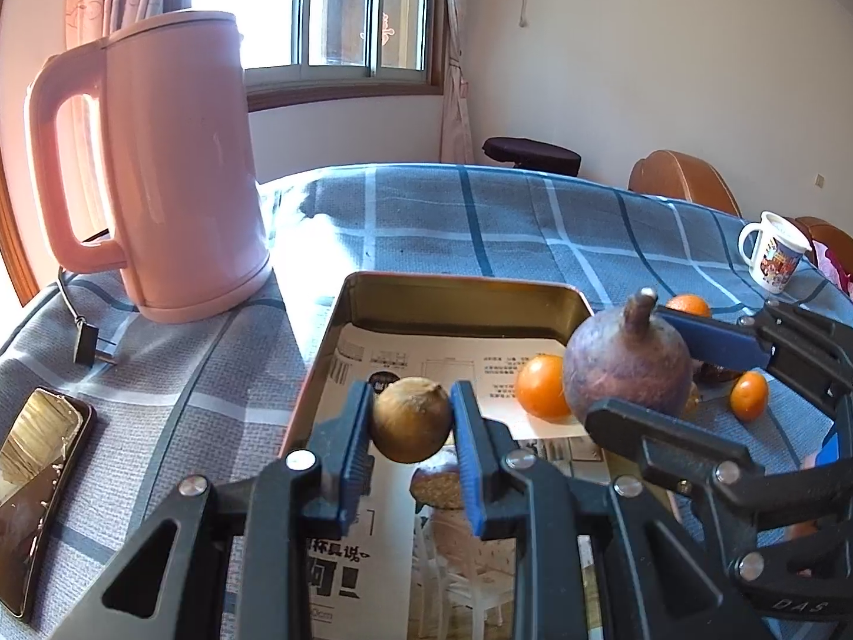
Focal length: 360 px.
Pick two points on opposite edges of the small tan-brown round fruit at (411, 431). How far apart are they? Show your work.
Real size ≈ 2.8 cm
Endpoints: (411, 376), (411, 464)
Size in the image = 464 − 376 = 88 px
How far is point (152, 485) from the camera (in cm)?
12.5
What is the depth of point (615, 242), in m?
0.368
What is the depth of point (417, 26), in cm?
177.2
